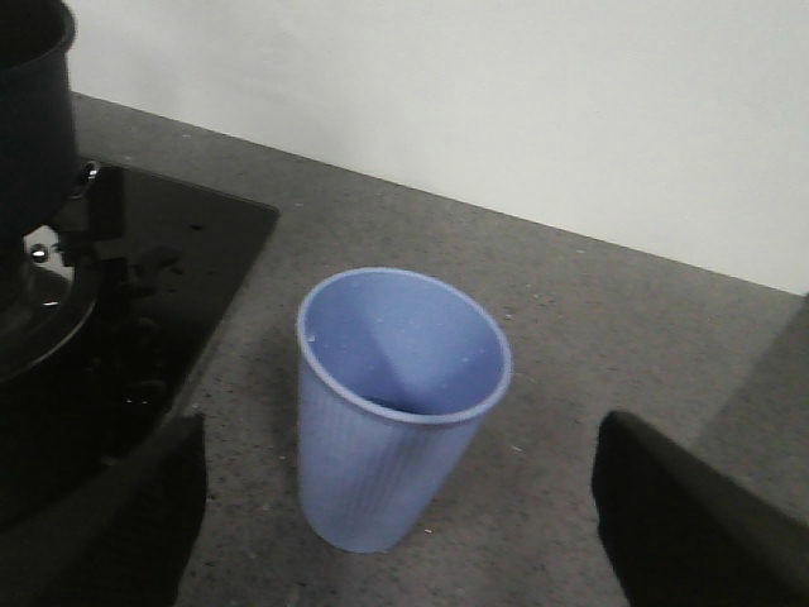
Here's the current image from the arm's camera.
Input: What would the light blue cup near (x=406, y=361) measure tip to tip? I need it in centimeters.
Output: 11.7 cm
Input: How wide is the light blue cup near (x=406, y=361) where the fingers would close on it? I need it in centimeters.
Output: 7.3 cm
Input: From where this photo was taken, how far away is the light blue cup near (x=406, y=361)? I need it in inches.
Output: 11.5 in
